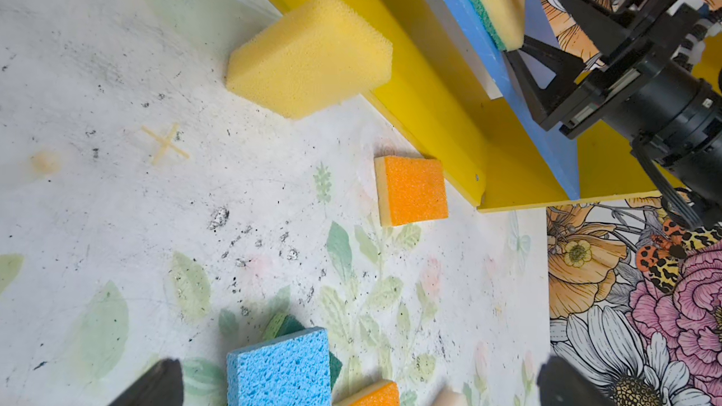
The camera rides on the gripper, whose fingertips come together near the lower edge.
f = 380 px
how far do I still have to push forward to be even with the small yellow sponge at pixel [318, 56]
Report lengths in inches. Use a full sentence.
For the fingertips to be even with the small yellow sponge at pixel [318, 56], the arm must advance 7.2in.

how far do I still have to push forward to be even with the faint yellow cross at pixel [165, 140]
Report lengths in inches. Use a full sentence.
For the fingertips to be even with the faint yellow cross at pixel [165, 140], the arm must advance 6.7in.

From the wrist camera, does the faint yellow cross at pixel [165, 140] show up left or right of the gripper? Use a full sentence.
Relative to the end effector, the faint yellow cross at pixel [165, 140] falls on the left.

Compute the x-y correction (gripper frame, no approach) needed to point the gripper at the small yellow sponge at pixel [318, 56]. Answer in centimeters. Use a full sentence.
It's 2.5cm to the left and 3.8cm up in the gripper's frame.

